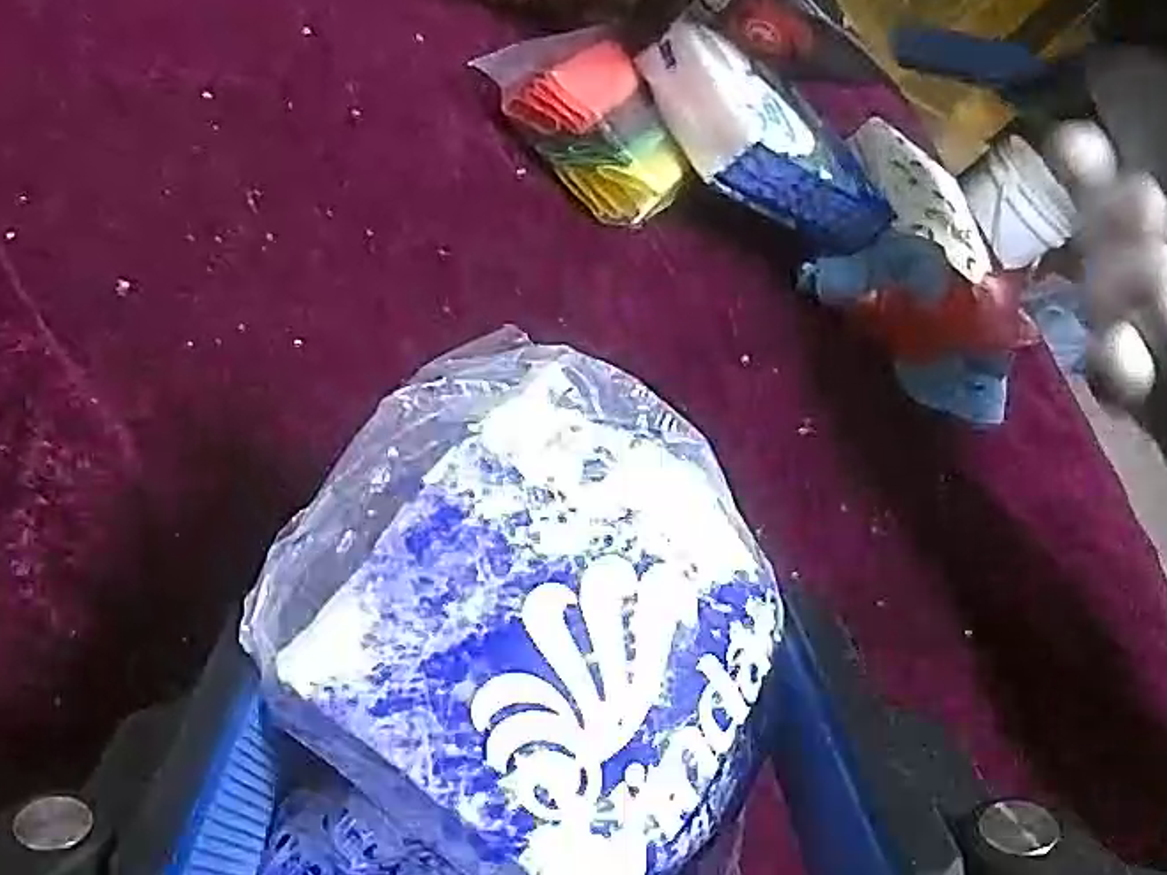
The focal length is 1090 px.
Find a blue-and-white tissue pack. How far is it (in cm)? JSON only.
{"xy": [523, 613], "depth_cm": 9.7}
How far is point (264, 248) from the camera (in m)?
0.20
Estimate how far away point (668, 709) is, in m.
0.10
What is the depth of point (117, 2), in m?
0.21
